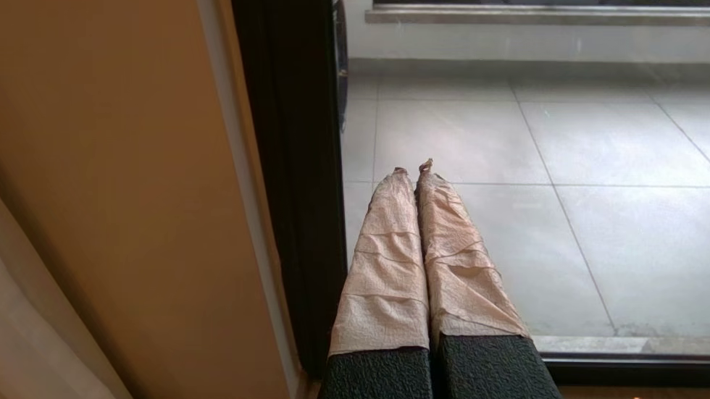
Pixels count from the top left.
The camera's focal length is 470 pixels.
Which one is more in the foreground, point 546,137 or point 669,396?
Answer: Point 669,396.
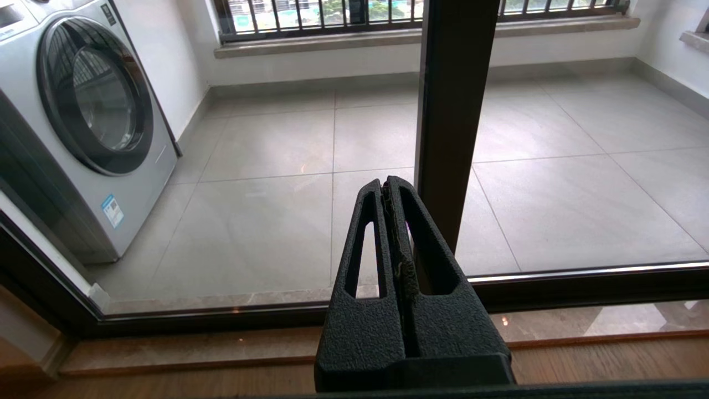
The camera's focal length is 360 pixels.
Which one is more in the foreground, point 226,221 or point 303,45?
Answer: Point 226,221.
